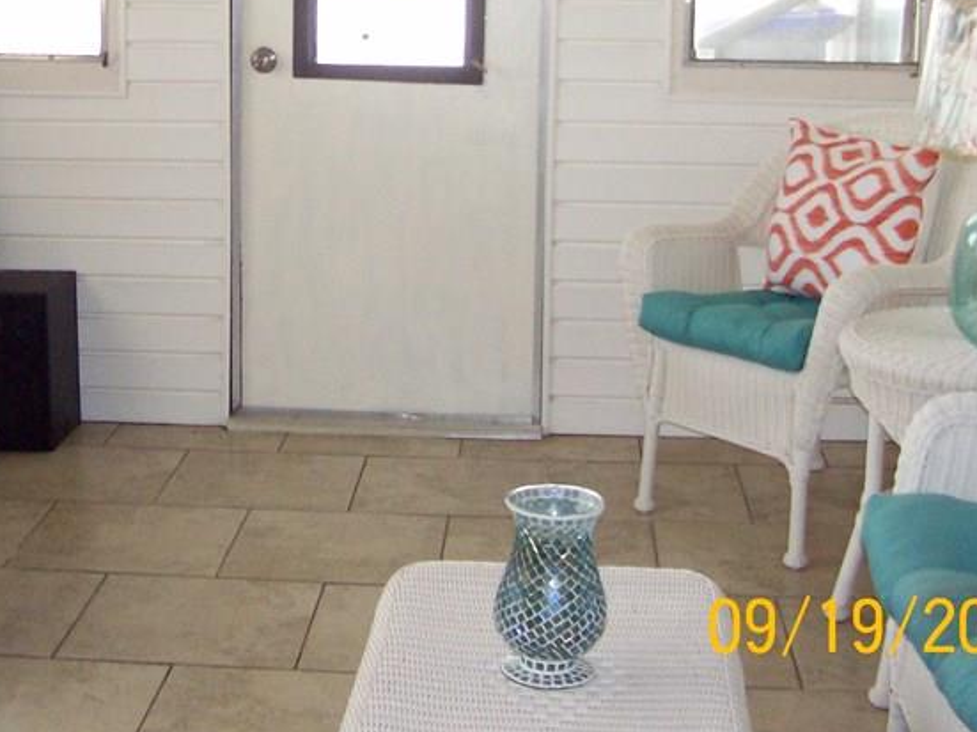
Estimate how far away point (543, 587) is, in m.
2.17
